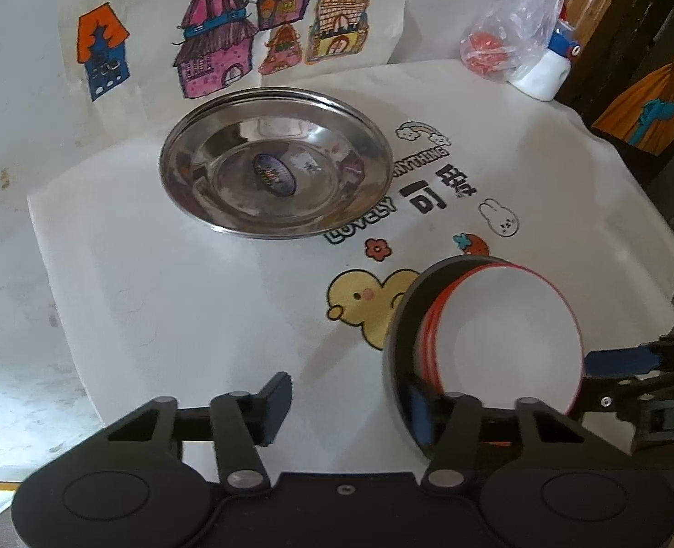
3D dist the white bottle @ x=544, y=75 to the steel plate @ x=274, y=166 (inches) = 19
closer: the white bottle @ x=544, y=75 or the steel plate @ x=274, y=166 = steel plate
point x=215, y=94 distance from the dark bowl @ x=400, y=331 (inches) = 12
